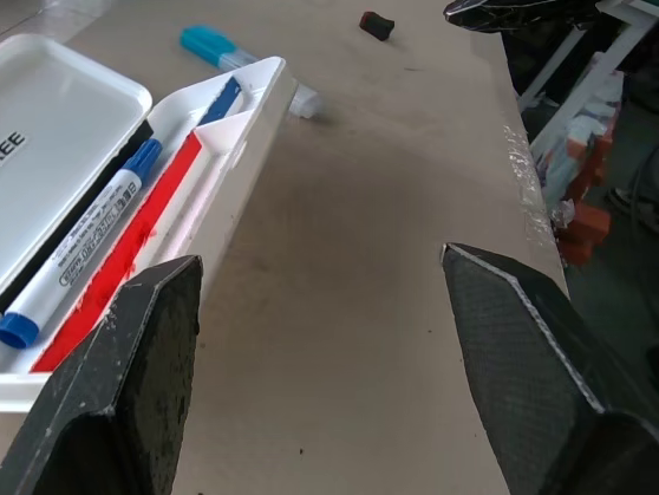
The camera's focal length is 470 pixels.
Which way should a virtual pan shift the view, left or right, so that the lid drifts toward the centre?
Left
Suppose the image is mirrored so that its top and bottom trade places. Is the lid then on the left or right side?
Left
